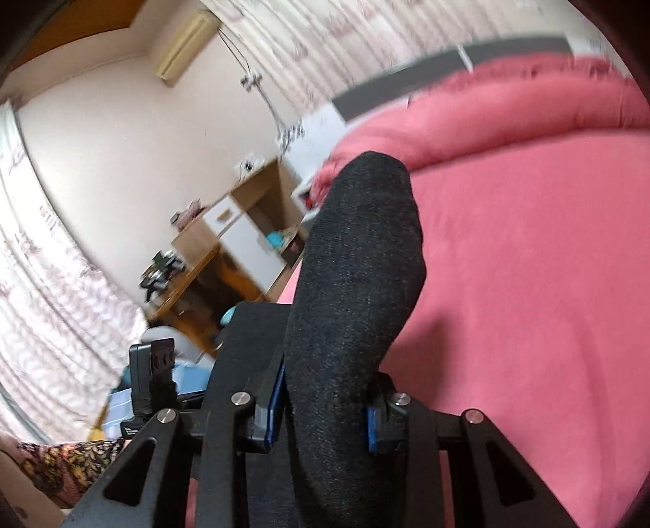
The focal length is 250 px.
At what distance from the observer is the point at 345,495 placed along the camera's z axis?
0.199ft

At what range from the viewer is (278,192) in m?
2.111

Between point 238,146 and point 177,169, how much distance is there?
580 millimetres

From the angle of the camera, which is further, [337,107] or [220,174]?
[220,174]

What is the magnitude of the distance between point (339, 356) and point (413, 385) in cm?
19.9

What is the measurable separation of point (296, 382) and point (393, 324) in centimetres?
3.9

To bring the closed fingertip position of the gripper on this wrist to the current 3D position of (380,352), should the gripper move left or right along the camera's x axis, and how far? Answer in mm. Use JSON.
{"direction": "right", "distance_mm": 19}

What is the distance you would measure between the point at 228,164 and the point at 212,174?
22.8 cm

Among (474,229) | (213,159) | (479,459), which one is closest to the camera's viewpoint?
(479,459)

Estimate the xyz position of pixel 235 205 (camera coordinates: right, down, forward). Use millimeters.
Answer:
(-533, -501, 1497)

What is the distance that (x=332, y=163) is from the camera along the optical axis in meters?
0.836

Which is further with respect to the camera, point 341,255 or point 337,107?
point 337,107

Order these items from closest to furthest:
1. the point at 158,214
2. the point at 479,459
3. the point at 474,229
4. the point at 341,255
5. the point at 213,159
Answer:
the point at 479,459, the point at 341,255, the point at 474,229, the point at 158,214, the point at 213,159

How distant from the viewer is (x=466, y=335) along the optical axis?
238 millimetres

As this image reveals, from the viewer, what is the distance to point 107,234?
117.7 cm

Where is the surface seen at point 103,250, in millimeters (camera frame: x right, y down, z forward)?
(-1369, -208, 1149)

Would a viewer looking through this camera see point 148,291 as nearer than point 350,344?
No

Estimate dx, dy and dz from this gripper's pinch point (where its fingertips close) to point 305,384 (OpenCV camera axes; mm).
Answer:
(-6, -3, -49)

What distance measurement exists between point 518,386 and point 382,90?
5.525 feet

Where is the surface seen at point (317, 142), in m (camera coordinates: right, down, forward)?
(-0.007, -1.013, 1.603)

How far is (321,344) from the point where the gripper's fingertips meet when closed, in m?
0.051

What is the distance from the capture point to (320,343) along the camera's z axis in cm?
8.1

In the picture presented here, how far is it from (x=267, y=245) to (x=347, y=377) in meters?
1.665

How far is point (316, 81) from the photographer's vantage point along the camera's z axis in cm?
130.8

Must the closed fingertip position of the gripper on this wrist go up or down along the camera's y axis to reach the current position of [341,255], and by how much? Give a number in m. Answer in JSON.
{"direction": "up", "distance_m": 0.046}

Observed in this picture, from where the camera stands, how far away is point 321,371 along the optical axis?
7.7 cm

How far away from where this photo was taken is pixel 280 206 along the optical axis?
2.185 m
